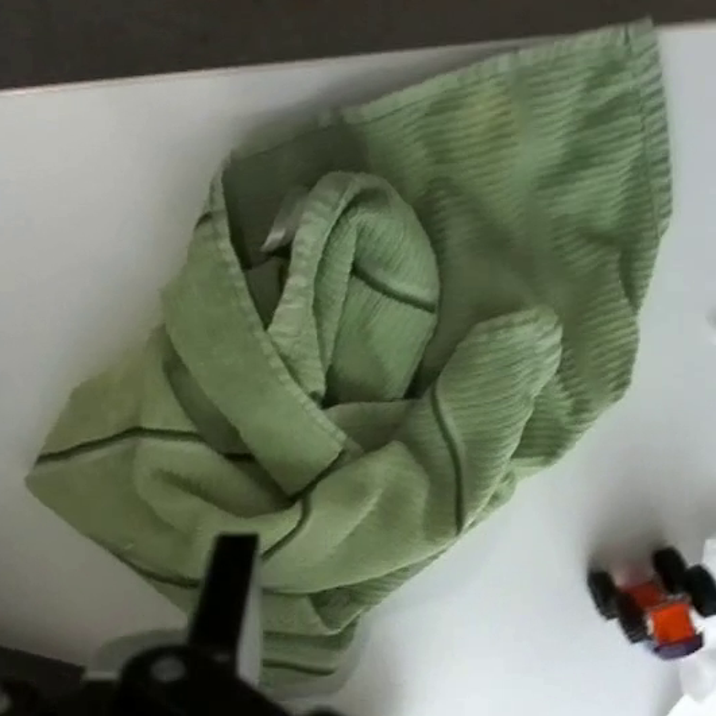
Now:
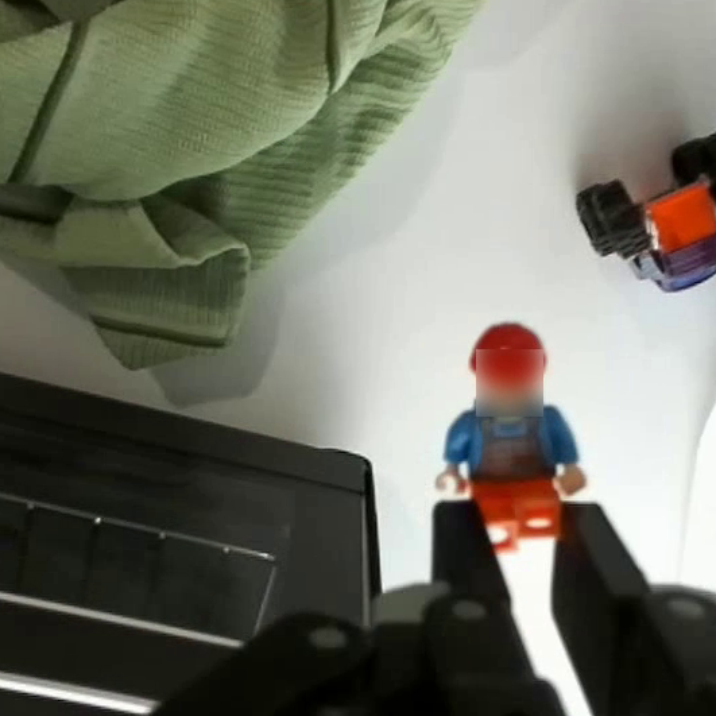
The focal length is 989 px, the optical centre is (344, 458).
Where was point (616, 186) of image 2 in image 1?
[629, 598]
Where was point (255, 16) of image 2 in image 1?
[410, 492]
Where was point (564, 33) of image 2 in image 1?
[590, 474]
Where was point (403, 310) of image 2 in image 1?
[456, 642]
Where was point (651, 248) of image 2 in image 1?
[646, 635]
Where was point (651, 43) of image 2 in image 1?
[647, 484]
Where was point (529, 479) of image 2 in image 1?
moved
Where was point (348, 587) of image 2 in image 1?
out of view
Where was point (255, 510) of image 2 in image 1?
out of view
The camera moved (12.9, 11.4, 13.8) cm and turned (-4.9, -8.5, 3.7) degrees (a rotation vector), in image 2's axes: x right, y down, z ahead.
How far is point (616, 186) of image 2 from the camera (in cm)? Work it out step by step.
Same point in image 1: (629, 598)
Lens distortion: small
Without the rotation = (629, 598) rotated by (4.9, 8.5, -3.7) degrees = (800, 494)
Shift in y = 494 - 186 = 308 px
Pixels from centre = 494 - 458 = 36 px
Depth = (focal length * move down - pixels from centre * move ahead) / shift = (989 * 11.4 - 36 * 13.8) / 308 = (11274.6 - 496.8) / 308 = 10777.8 / 308 = 35.0 cm
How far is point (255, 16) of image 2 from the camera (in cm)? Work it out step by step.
Same point in image 1: (410, 492)
Lens distortion: small
Without the rotation = (410, 492) rotated by (4.9, 8.5, -3.7) degrees = (559, 398)
Shift in y = 398 - 16 = 382 px
Pixels from centre = 398 - 458 = -60 px
Depth = (focal length * move down - pixels from centre * move ahead) / shift = (989 * 11.4 - (-60) * 13.8) / 382 = (11274.6 - (-828)) / 382 = 12102.6 / 382 = 31.7 cm
